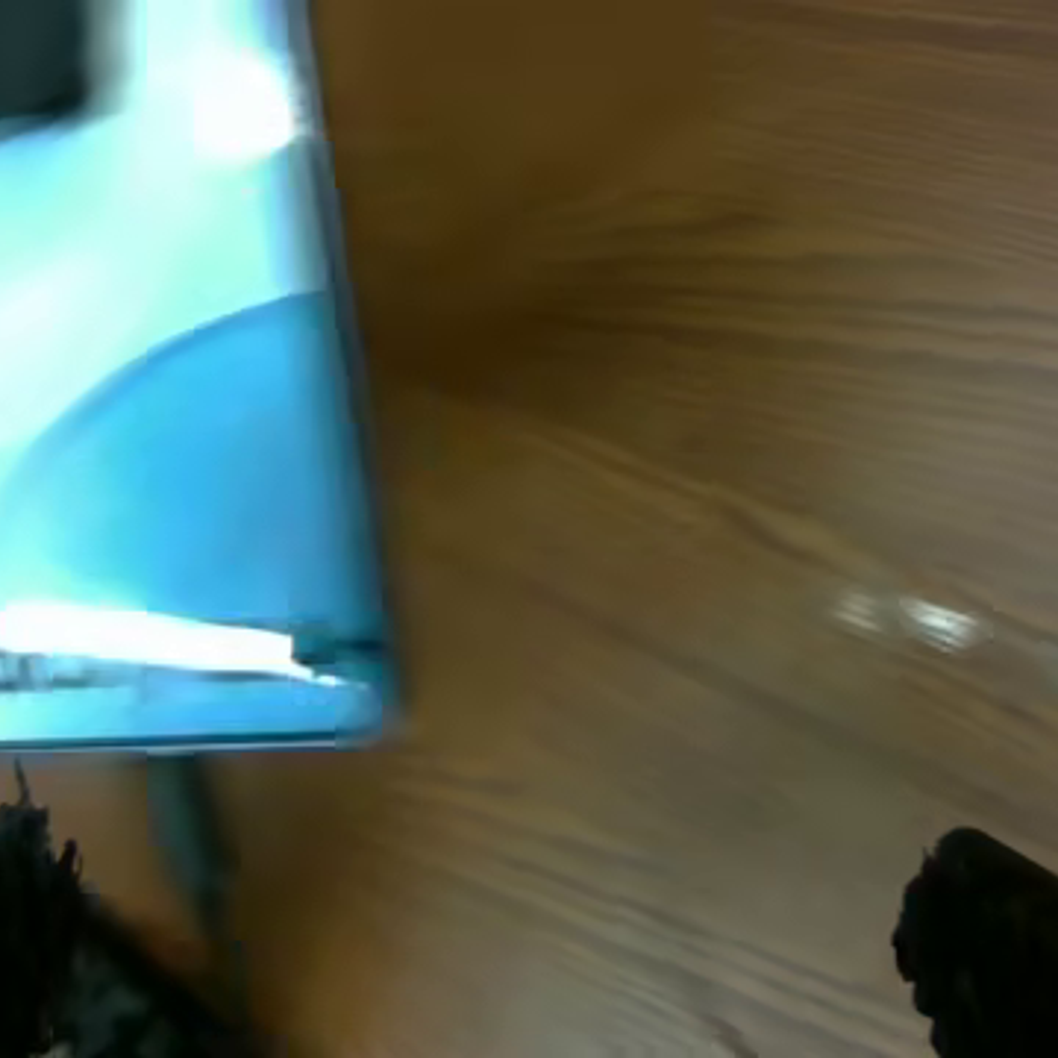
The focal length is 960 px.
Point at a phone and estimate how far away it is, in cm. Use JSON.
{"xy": [57, 289], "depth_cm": 11.7}
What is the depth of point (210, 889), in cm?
53.7
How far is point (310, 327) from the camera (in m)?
0.117
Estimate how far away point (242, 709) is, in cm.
13.3
